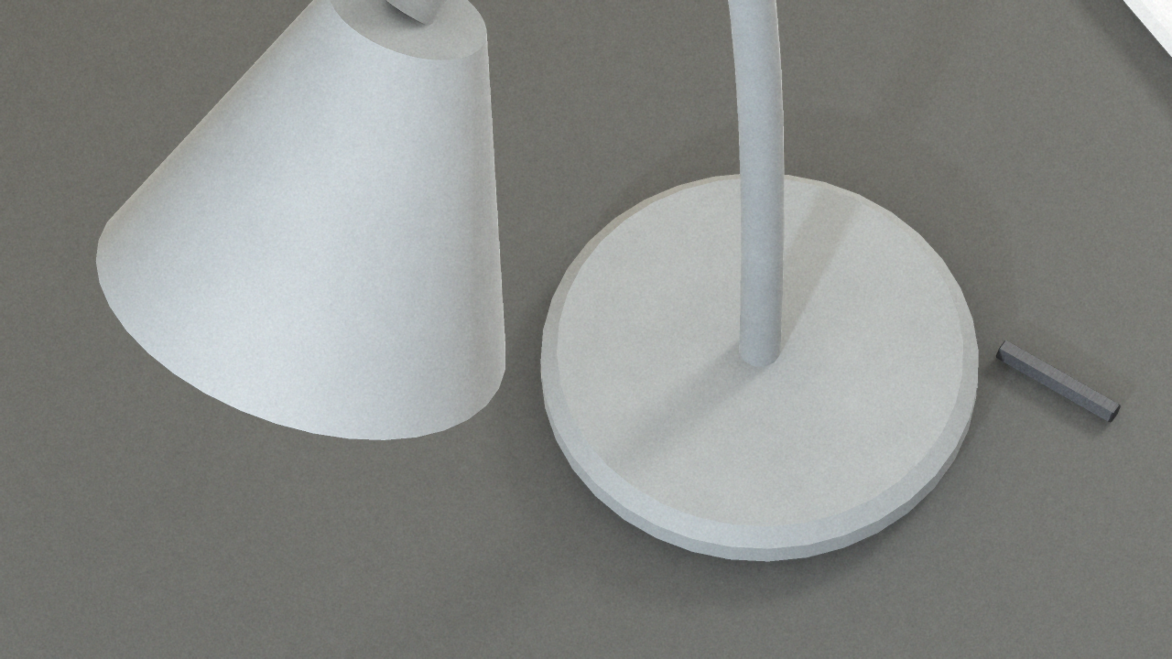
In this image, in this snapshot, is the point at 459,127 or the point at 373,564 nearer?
the point at 459,127

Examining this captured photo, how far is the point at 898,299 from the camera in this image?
1669 millimetres

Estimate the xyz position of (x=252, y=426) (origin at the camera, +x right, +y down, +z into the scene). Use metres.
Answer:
(-0.104, 0.030, 1.668)

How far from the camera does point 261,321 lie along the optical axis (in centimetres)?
129.2

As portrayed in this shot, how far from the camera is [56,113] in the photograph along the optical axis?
1.728 m

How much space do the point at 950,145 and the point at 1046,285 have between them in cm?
6.0

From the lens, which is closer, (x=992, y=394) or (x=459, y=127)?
(x=459, y=127)

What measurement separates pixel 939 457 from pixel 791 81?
155 mm

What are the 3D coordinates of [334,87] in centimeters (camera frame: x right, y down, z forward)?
(-6.0, -5.8, 128.1)

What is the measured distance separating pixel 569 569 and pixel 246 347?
36.2cm

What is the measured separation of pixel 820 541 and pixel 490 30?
0.223 meters

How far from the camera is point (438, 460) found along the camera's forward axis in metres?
1.661

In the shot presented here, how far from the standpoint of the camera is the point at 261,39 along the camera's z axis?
1743mm

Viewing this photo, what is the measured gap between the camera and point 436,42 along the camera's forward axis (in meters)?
1.286

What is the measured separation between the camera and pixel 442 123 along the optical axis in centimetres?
128.6

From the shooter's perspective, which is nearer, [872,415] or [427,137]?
[427,137]

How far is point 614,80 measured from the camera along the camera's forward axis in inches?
68.27

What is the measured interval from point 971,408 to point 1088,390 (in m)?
0.039

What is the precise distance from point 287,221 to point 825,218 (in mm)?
424

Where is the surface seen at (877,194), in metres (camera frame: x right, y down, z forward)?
(0.093, -0.043, 1.711)

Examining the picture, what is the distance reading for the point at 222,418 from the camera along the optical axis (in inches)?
65.71
